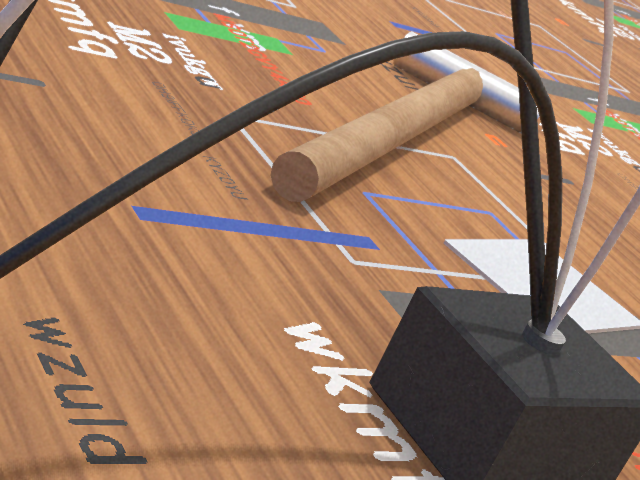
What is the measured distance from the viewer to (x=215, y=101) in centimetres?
69.0

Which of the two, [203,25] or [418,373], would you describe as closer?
[418,373]

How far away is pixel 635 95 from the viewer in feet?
3.764

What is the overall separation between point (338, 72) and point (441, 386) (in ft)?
0.551

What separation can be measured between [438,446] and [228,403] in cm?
7.7

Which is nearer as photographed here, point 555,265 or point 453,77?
point 555,265

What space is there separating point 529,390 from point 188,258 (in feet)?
0.526

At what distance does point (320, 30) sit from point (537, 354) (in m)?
0.500

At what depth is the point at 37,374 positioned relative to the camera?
0.403 metres

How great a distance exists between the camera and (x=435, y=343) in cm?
45.4

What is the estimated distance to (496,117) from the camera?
0.878 metres

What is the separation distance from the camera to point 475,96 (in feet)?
2.820

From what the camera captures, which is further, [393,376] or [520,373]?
[393,376]

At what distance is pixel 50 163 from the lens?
0.540 metres

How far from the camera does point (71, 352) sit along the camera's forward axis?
42.2 cm

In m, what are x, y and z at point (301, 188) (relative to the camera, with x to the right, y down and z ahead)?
(-0.009, -0.025, 0.603)

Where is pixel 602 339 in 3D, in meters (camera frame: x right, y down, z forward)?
(0.138, 0.049, 0.616)
